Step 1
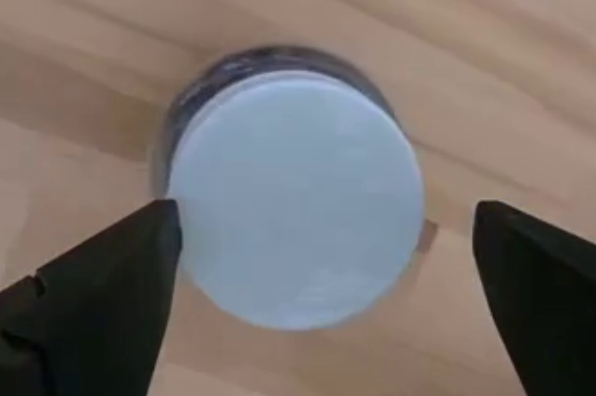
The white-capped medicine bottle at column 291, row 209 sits 1.0 centimetres from the gripper's fingertips.
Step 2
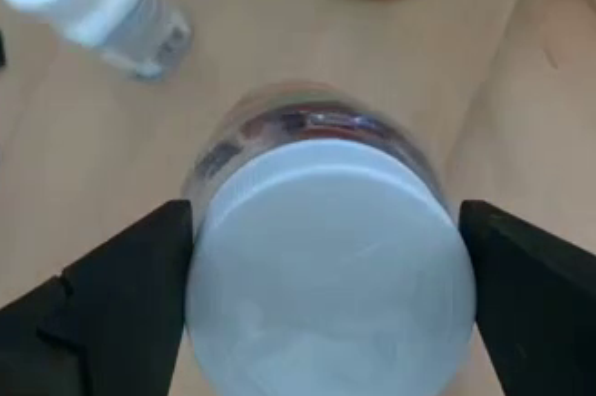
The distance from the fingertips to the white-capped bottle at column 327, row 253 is 1.4 centimetres.
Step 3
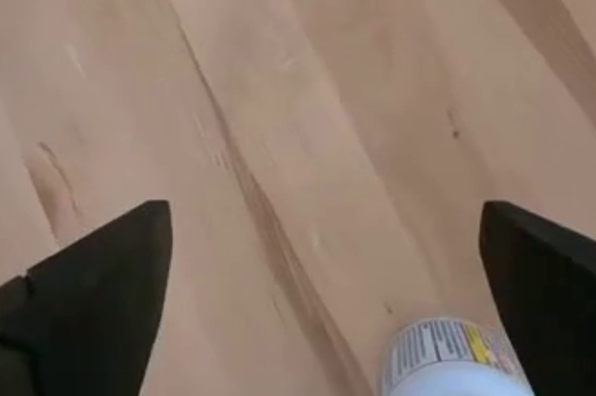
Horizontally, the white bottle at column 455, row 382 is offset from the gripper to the right.
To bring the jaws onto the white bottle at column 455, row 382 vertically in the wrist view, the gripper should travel 6.7 centimetres down.
